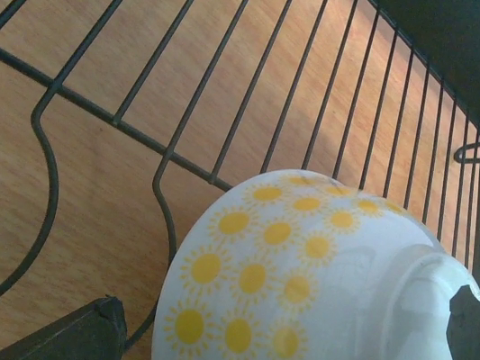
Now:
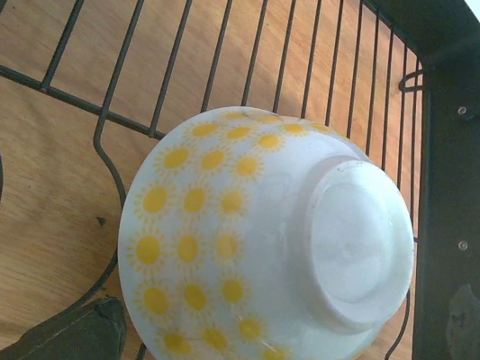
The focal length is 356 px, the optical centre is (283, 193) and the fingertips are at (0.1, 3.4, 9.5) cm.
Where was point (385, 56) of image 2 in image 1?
[446, 130]
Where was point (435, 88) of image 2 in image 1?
out of view
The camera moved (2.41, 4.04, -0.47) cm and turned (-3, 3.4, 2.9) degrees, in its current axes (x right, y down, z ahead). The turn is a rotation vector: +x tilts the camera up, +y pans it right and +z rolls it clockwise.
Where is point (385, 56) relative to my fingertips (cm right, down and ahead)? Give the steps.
Match in image 1: (446, 130)
Lens distortion: small
Corrected for the turn = (446, 130) rotated by (3, -3.4, -2.9) degrees = (419, 105)
Parallax in y = 105 - 56 = 49 px
Pixels from centre = 105 - 193 = -88 px
Depth = (focal length × move down - pixels from centre × move ahead) / parallax = (356 × 4.04 - (-88) × (-0.47)) / 49 = (1438.24 - 41.36) / 49 = 1396.88 / 49 = 28.5 cm
Right of the camera ≈ 8.3 cm
Down from the camera ≈ -11.2 cm
From the fingertips = (right, down, depth) - fingertips = (8.3, -11.2, 28.5) - (0.1, 3.4, 9.5) = (8.2, -14.6, 19.0) cm
If I closed now, would that point be between the fingertips? no
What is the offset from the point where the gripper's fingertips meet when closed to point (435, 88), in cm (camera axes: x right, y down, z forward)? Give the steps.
Match in image 1: out of view, so can't triangulate
Depth ≈ 28.4 cm
Right of the camera = (x - centre x) × depth / focal length = (435 - 283) × 28.4 / 356 = 12.1 cm
Down from the camera = (y - centre y) × depth / focal length = (88 - 193) × 28.4 / 356 = -8.4 cm
From the fingertips = (right, down, depth) - fingertips = (12.1, -8.4, 28.4) - (0.1, 3.4, 9.5) = (12.0, -11.8, 18.9) cm
If I closed now, would that point be between the fingertips? no
